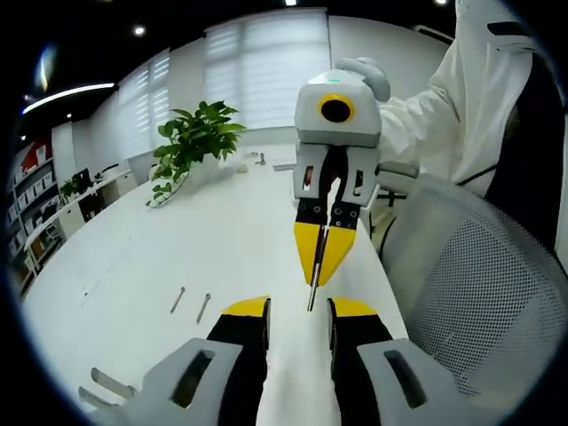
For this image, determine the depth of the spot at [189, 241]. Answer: 37.8 centimeters
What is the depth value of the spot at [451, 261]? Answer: 15.7 centimeters
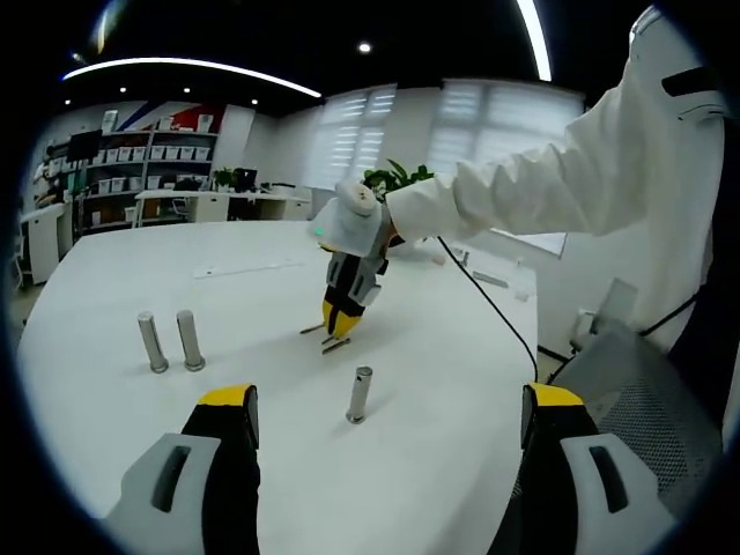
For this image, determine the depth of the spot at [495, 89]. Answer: 183.0 centimeters
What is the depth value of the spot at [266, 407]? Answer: 19.0 centimeters
